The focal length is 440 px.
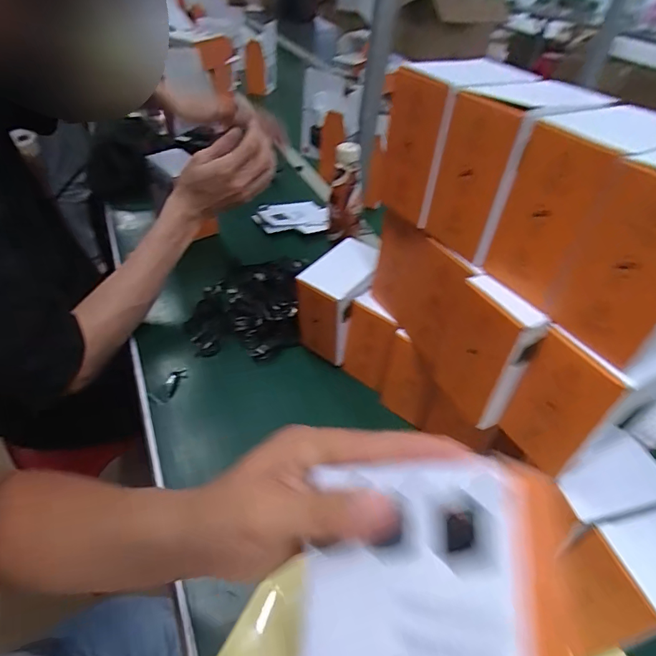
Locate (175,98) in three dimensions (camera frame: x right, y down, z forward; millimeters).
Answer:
(-194, -291, 564)

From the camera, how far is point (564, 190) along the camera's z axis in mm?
269

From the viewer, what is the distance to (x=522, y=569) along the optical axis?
0.15 m

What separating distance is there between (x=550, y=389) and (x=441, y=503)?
178 millimetres

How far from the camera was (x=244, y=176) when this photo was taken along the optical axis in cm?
52.5

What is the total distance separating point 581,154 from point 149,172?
611 mm

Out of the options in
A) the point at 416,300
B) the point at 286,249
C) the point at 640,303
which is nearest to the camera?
the point at 640,303

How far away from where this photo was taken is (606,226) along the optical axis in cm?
25.4

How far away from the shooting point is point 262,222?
75.7 centimetres

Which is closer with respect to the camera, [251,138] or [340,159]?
[251,138]

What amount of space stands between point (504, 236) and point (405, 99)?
0.445 ft

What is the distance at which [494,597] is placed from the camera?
0.515 feet

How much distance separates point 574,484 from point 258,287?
428 millimetres

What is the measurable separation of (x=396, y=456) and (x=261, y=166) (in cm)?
42.8

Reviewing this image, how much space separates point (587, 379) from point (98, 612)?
0.53 m

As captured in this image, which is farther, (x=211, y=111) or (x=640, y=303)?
(x=211, y=111)

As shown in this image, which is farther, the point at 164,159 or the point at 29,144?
the point at 29,144

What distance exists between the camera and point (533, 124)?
27.5cm

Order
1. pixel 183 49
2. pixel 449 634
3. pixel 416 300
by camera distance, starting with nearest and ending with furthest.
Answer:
pixel 449 634, pixel 416 300, pixel 183 49

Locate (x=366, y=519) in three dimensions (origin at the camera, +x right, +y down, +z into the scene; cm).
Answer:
(1.7, 8.3, 19.3)

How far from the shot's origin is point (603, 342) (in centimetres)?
28.0

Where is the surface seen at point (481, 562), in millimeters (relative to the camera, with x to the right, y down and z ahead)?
(56, 86, 163)

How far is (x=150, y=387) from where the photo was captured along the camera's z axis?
1.645ft
